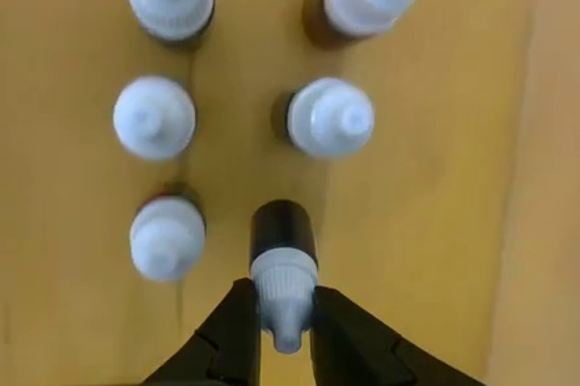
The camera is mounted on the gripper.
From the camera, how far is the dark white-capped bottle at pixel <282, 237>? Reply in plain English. The camera sees the dark white-capped bottle at pixel <282, 237> at a depth of 0.112 meters.
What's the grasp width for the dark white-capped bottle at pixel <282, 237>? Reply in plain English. The width of the dark white-capped bottle at pixel <282, 237> is 0.016 meters.
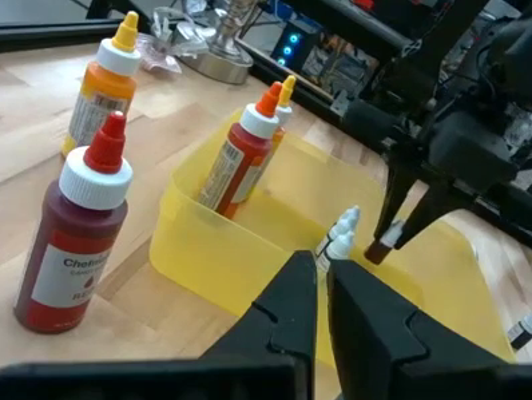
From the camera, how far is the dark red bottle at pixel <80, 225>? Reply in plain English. The camera sees the dark red bottle at pixel <80, 225> at a depth of 0.188 meters.
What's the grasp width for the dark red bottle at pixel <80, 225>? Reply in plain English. The width of the dark red bottle at pixel <80, 225> is 0.033 meters.
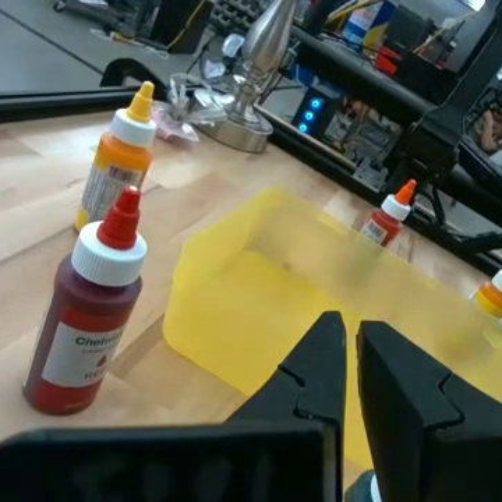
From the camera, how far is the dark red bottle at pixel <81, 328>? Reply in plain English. The camera sees the dark red bottle at pixel <81, 328> at a depth of 0.196 meters.
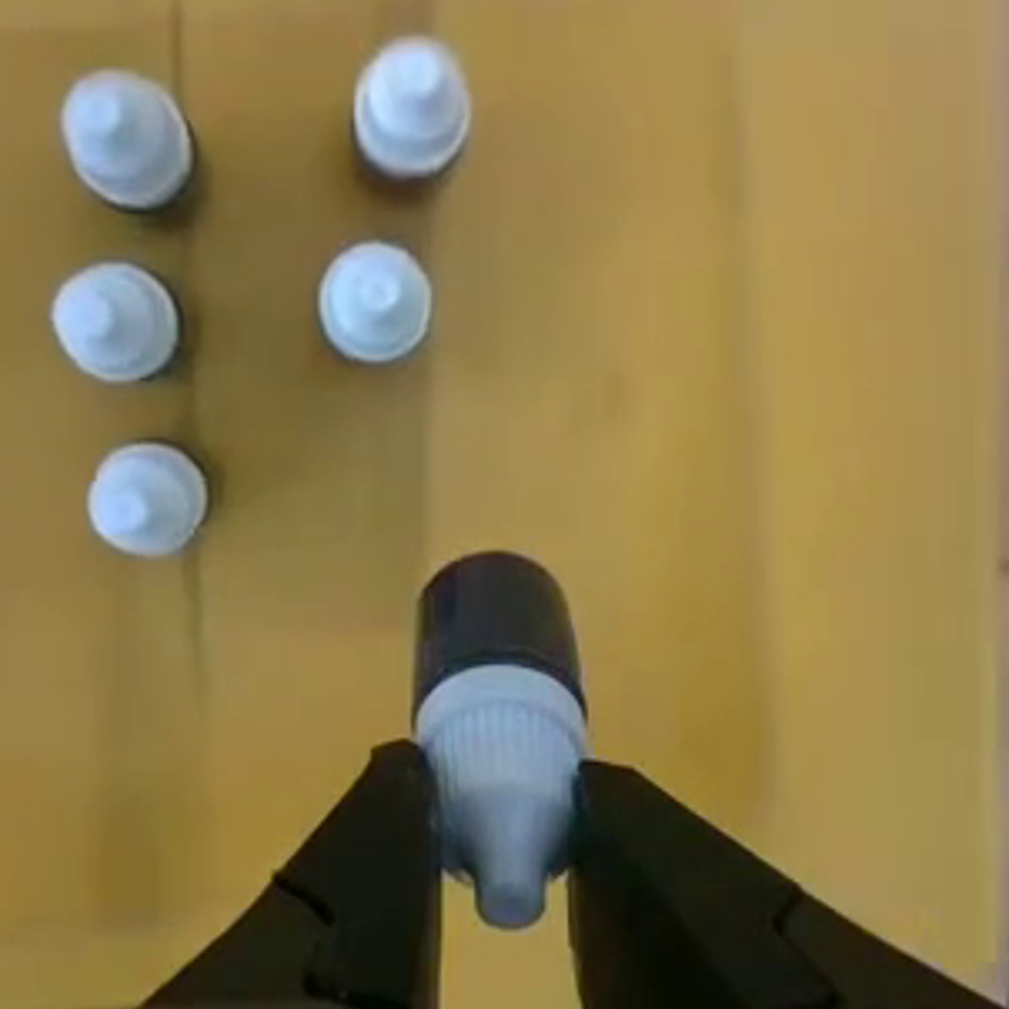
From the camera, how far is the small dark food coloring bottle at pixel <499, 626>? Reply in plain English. The camera sees the small dark food coloring bottle at pixel <499, 626> at a depth of 0.115 meters.
